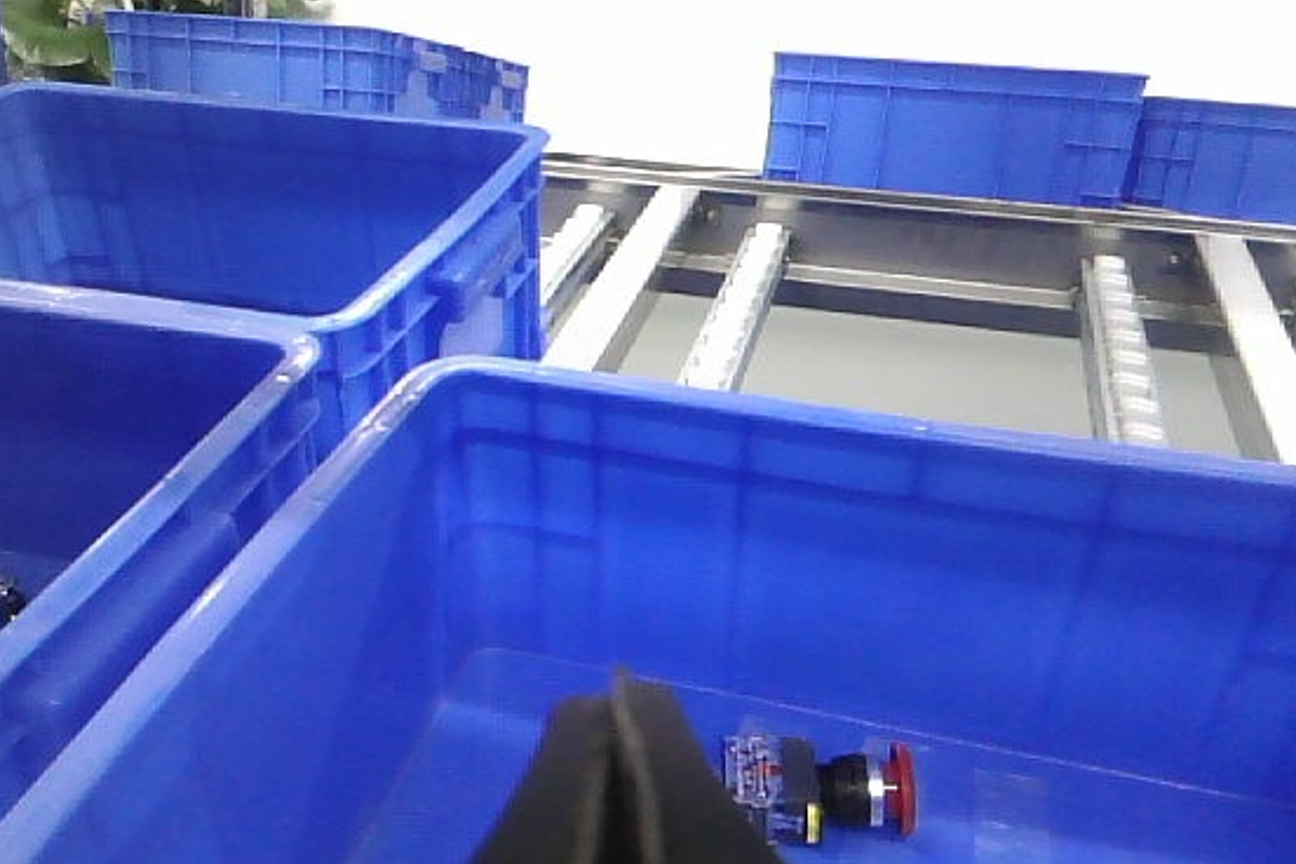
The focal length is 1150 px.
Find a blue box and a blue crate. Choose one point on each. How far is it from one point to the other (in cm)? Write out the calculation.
Blue box: pixel (69, 451), depth ≈ 59.3 cm
Blue crate: pixel (858, 123), depth ≈ 143.6 cm
Gap in the image plane ≈ 72.5 cm
Depth gap = 143.6 − 59.3 = 84.3 cm
Distance = √(gap in the image plane² + depth gap²) = √(72.5² + 84.3²) = 111.2 cm
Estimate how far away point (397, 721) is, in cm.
50.4
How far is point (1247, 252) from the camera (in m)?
1.000
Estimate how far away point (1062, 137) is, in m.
1.380
